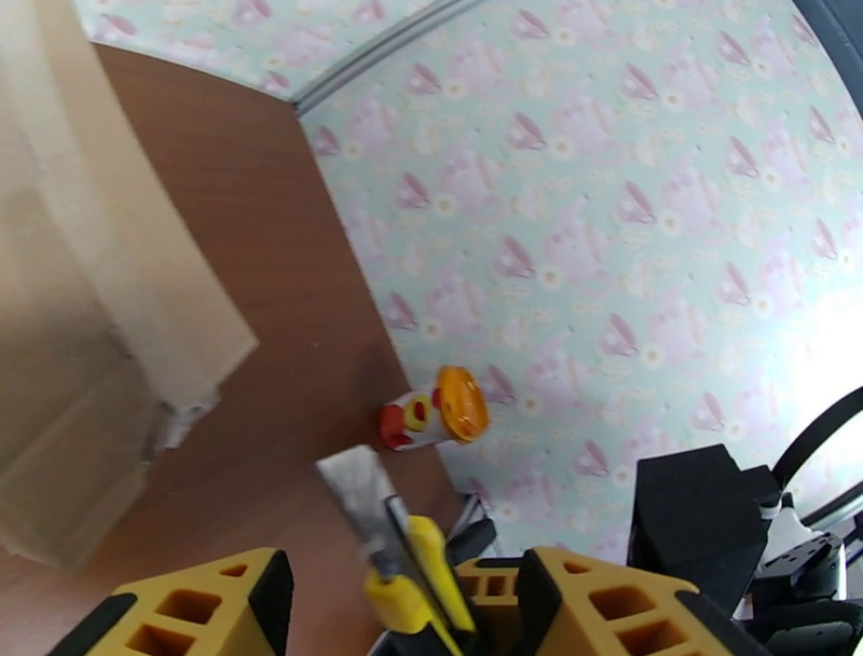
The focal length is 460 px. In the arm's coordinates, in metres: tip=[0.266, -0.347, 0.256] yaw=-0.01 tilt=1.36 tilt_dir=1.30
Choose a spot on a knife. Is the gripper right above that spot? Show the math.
Knife: pixel (406, 561)
Where the gripper would land: (101, 583)
Offset right in the image ≈ 0.018 m
Offset up in the image ≈ 0.007 m
Image right, in the arm's axes = (cos(yaw), sin(yaw)) = (cos(-0.01), sin(-0.01)) = (1.000, -0.010)
Image up, in the arm's axes = (-sin(yaw), cos(yaw)) = (0.010, 1.000)
Move = offset right × image right + offset up × image up = 0.018 × (1.000, -0.010) + 0.007 × (0.010, 1.000) = (0.018, 0.007) m
Goal = tip + move = (0.266, -0.347) + (0.018, 0.007) = (0.284, -0.340) m
Distance to move = √(0.018² + 0.007²) = 0.019 m
Lined up (within 0.02 m)? 0.019 < 0.02, so yes
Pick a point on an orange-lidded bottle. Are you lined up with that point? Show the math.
Orange-lidded bottle: pixel (433, 410)
Where the gripper would land: (101, 583)
Offset right in the image ≈ 0.268 m
Offset up in the image ≈ 0.263 m
Image right, in the arm's axes = (cos(yaw), sin(yaw)) = (cos(-0.01), sin(-0.01)) = (1.000, -0.010)
Image up, in the arm's axes = (-sin(yaw), cos(yaw)) = (0.010, 1.000)
Move = offset right × image right + offset up × image up = 0.268 × (1.000, -0.010) + 0.263 × (0.010, 1.000) = (0.271, 0.260) m
Goal = tip + move = (0.266, -0.347) + (0.271, 0.260) = (0.537, -0.087) m
Distance to move = √(0.271² + 0.260²) = 0.376 m
Lined up (within 0.02 m)? 0.376 ≥ 0.02, so no
